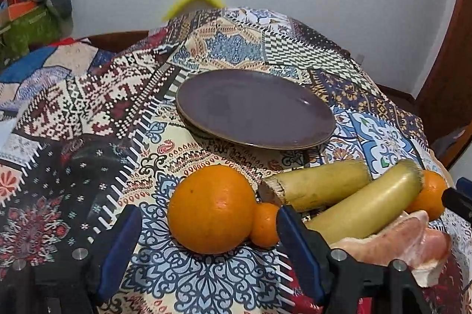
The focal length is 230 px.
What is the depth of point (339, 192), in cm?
17.4
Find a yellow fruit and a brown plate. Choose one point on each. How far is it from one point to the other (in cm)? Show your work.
Yellow fruit: pixel (211, 207), depth ≈ 13.2 cm
Brown plate: pixel (253, 108), depth ≈ 27.7 cm
Difference across the image ≈ 10.0 cm
Depth difference = 27.7 - 13.2 = 14.5 cm
Total distance = sqrt(difference across the image^2 + depth difference^2) = sqrt(10.0^2 + 14.5^2) = 17.6 cm
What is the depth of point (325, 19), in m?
1.239
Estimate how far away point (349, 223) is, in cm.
13.4
